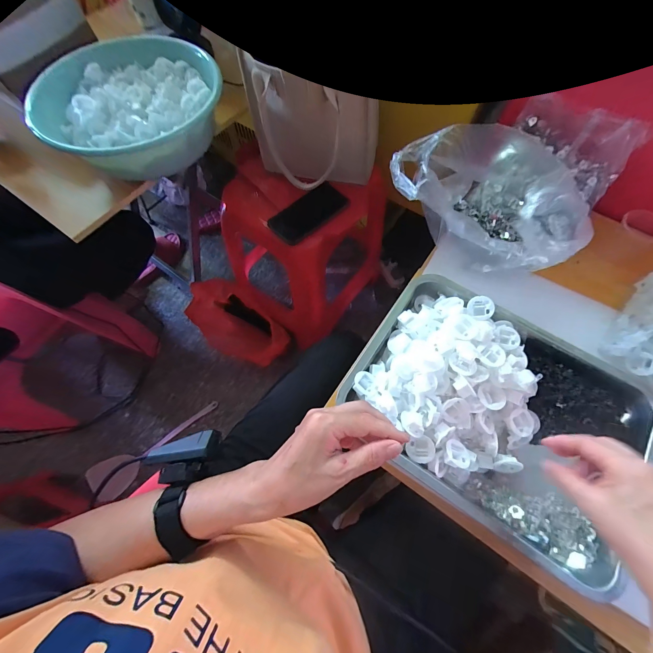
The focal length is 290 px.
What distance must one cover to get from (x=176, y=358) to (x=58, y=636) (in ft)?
3.658

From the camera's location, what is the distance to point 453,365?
1.237ft

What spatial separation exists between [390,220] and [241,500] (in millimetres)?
1206

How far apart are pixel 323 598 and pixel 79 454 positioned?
1.148 metres

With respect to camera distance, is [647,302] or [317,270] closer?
[647,302]

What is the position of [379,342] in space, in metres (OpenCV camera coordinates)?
(0.076, 0.023, 0.418)

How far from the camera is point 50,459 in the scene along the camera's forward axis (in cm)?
103.2

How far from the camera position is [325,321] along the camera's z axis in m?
0.910

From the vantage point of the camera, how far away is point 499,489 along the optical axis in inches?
14.74

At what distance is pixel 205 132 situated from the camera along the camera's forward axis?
57.4 cm

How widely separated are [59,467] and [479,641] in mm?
1307

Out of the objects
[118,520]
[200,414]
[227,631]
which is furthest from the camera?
[200,414]

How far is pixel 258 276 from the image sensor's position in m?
1.285

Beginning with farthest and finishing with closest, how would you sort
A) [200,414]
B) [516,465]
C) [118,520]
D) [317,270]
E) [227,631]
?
1. [200,414]
2. [317,270]
3. [516,465]
4. [118,520]
5. [227,631]

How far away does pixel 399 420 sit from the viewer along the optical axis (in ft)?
1.182

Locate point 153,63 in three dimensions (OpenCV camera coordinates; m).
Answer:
(-0.366, -0.557, 0.613)

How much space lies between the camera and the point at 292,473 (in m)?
0.248

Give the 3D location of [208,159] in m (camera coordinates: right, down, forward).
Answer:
(-0.555, -0.784, 1.354)

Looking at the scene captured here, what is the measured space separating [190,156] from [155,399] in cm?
93.4

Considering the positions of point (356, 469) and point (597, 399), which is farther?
point (597, 399)

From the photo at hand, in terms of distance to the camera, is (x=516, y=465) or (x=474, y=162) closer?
(x=516, y=465)

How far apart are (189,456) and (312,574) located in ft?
0.658

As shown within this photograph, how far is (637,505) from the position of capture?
23.0cm
